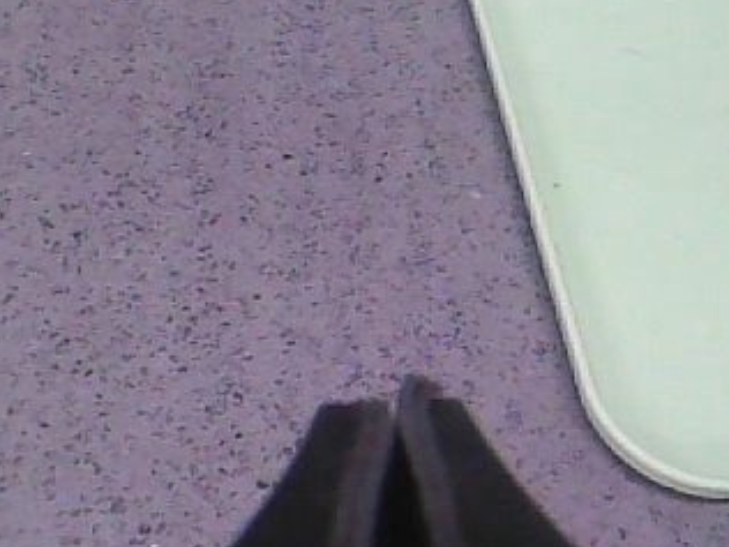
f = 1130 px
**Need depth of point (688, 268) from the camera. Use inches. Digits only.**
14

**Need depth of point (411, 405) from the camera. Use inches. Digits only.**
5

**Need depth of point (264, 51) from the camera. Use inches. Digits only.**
16

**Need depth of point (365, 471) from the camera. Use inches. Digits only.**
4

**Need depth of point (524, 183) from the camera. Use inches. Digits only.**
14

